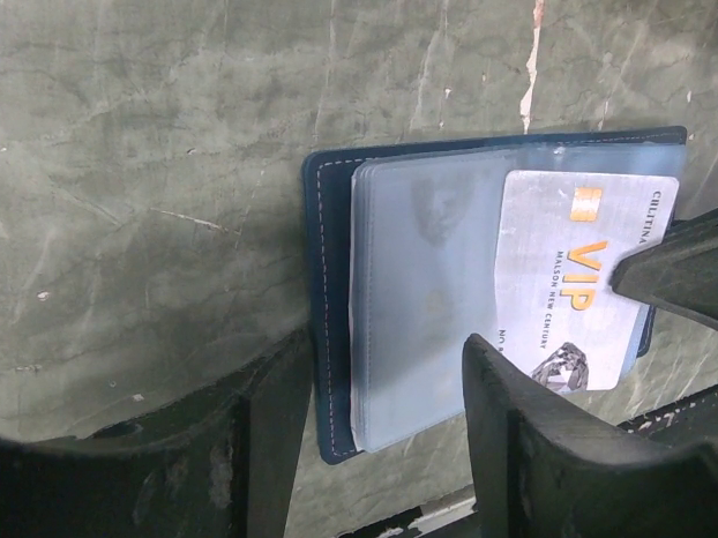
> How close are the fingertips to the card holder at x=330, y=166, distance-wise? I need it in metres. Leave out the unit.
0.052
